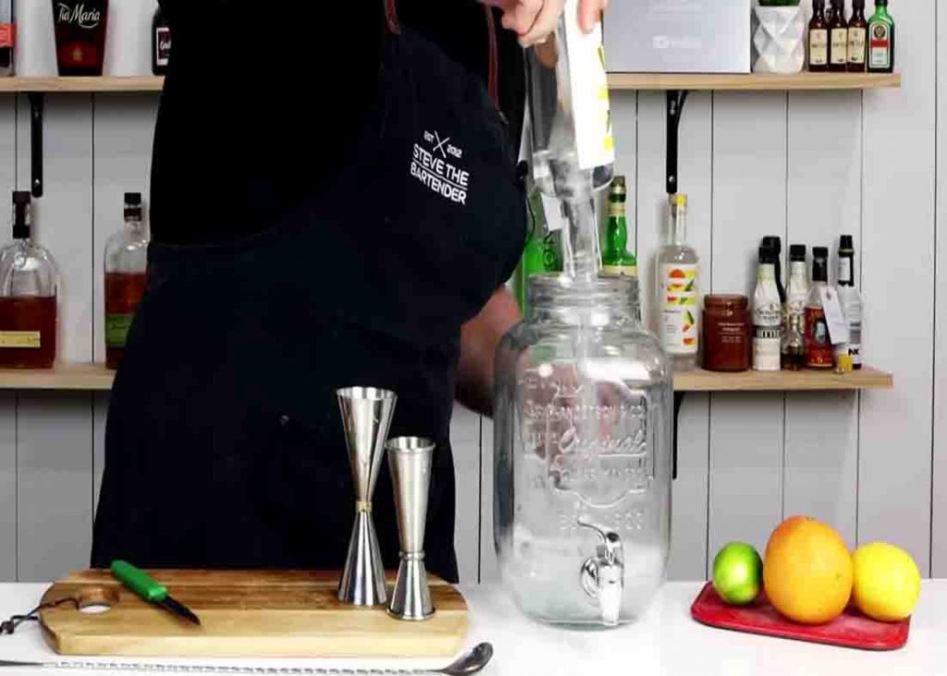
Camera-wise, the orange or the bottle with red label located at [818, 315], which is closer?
I'd say the orange.

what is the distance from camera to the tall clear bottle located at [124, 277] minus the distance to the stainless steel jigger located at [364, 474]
I'd say 1.32 m.

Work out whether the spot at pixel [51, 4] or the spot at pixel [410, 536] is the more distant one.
I think the spot at pixel [51, 4].

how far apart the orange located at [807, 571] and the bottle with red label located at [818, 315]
approx 1.36 m

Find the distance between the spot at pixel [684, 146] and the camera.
The camera is 3.35 m from the spot at pixel [684, 146].

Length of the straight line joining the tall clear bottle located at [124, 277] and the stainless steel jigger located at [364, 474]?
My estimate is 1.39 m.

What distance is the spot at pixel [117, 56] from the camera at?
The camera is 3.31 m from the spot at pixel [117, 56].

